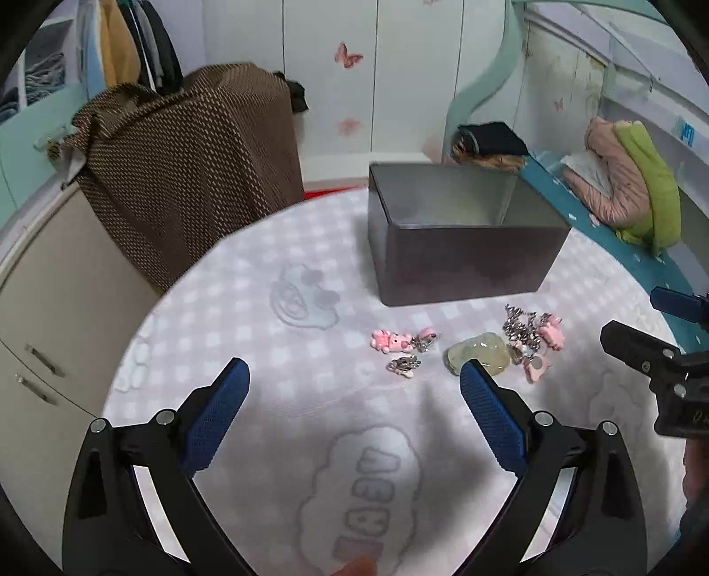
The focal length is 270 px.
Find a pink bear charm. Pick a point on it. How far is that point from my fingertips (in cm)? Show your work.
Where the fingertips would meet: at (354, 356), depth ≈ 13.1 cm
Pink bear charm: at (385, 340), depth ≈ 16.6 cm
Forward = object depth - fingertip depth = 16.6 - 13.1 = 3.5 cm
Right of the fingertips ≈ 1.9 cm
Down from the fingertips ≈ 0.0 cm
Total distance = √(forward² + right² + down²) = √(3.5² + 1.9² + 0.0²) = 4.0 cm
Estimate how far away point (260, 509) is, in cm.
9.8
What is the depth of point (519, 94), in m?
0.96
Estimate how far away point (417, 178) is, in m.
0.21
